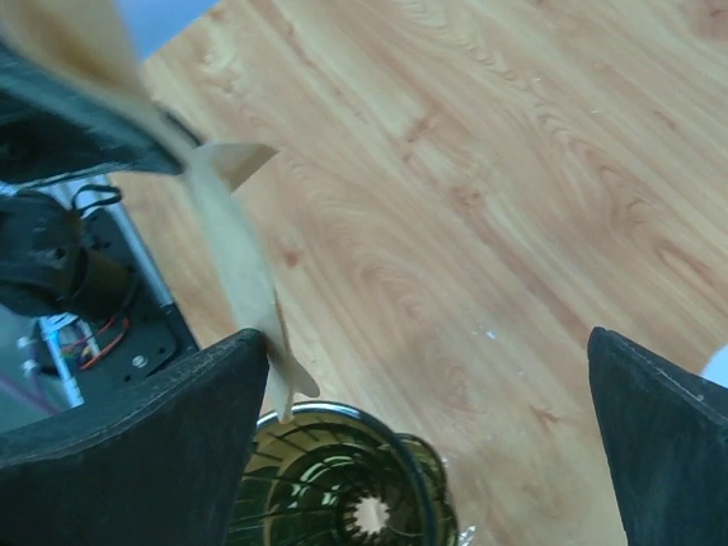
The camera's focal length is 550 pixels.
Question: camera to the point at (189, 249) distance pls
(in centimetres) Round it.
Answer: 56 cm

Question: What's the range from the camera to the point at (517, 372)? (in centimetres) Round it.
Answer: 41 cm

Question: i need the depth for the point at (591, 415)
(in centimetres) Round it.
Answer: 38 cm

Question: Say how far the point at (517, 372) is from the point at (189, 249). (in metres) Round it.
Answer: 0.34 m

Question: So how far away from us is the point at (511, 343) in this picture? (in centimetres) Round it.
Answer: 42 cm

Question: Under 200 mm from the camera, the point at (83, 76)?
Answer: yes

